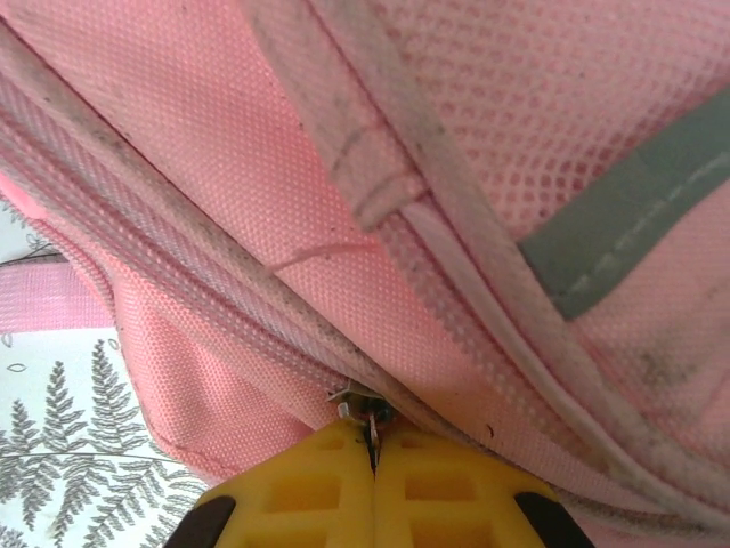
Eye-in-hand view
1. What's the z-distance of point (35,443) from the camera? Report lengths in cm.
16.9 centimeters
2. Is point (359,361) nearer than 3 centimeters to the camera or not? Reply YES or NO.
NO
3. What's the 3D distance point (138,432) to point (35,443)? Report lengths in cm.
4.0 centimeters
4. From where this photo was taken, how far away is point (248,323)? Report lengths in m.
0.084 meters
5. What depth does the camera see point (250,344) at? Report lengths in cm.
8.5 centimeters
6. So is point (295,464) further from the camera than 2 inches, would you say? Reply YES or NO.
YES
